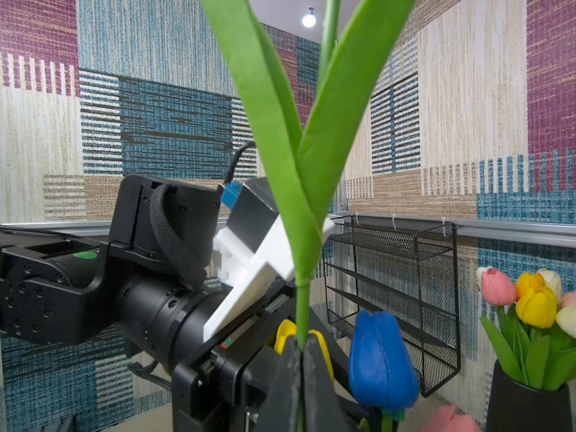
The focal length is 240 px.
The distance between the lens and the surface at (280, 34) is 742 millimeters.
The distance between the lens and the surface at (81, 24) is 541 millimeters.
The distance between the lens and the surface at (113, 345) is 596 millimeters.
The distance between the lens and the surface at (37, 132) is 520 millimeters.
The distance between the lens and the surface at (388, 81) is 639 millimeters.
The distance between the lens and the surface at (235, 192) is 138 millimeters.
